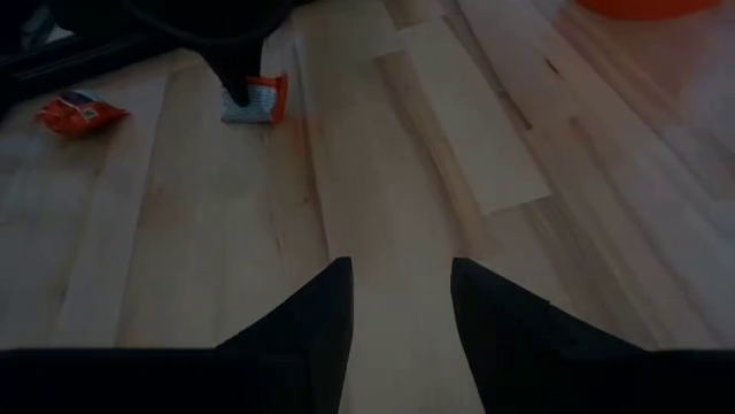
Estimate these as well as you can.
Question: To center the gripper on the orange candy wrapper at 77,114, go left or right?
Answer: Pretty sure it's left.

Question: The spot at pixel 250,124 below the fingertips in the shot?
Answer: No.

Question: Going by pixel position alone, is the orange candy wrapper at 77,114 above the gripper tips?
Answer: Yes.

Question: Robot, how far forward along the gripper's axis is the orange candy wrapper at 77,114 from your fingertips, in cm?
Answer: The orange candy wrapper at 77,114 is 23.2 cm ahead.

